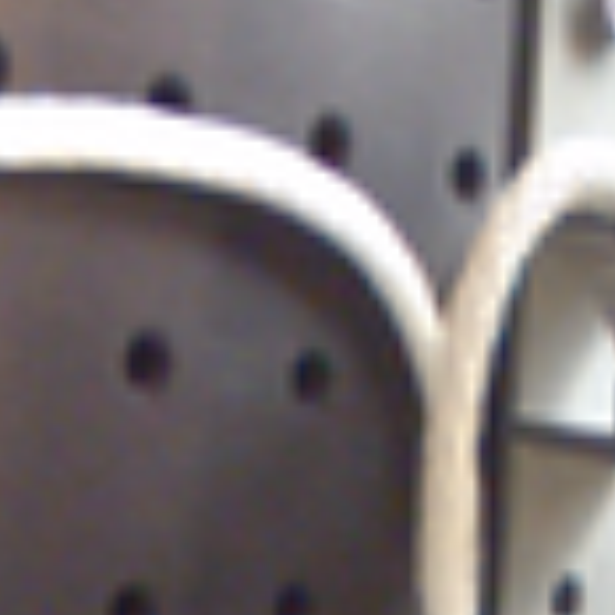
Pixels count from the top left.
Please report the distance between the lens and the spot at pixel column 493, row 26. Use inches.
Roughly 6.6 inches.
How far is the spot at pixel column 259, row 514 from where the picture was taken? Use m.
Roughly 0.150 meters.
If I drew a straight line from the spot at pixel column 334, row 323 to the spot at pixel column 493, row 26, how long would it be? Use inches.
Roughly 1.7 inches.
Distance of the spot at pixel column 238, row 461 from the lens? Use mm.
Roughly 148 millimeters.
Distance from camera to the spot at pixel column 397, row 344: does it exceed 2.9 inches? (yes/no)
Yes.
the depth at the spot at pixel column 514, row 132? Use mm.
Roughly 170 millimeters.
